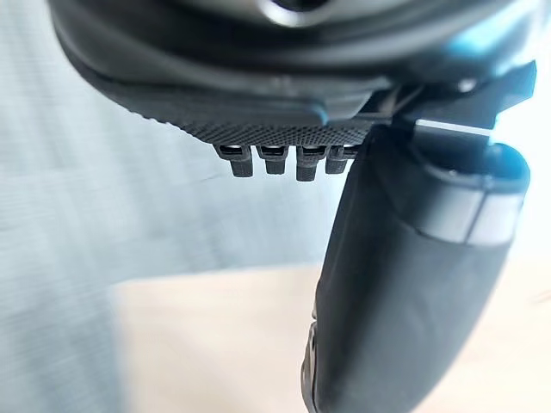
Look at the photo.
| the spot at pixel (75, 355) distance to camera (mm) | 521 |
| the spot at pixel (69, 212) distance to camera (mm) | 546 |
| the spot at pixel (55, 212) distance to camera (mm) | 529 |
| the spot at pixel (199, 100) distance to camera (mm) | 51 |
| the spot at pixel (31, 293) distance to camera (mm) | 483 |
